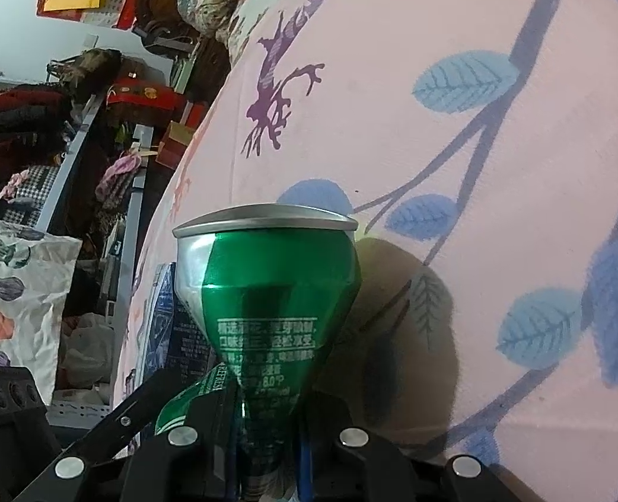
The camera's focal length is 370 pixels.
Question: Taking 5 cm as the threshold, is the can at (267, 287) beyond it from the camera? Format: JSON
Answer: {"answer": true}

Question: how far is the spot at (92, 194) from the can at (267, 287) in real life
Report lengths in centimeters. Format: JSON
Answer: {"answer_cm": 178.1}

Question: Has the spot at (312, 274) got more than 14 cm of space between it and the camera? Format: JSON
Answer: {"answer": false}

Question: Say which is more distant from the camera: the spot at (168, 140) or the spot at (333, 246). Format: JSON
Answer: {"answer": "spot at (168, 140)"}

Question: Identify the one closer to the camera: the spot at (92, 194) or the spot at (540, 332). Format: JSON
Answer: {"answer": "spot at (540, 332)"}

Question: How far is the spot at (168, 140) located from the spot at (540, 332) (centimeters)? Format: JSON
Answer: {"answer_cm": 176.5}

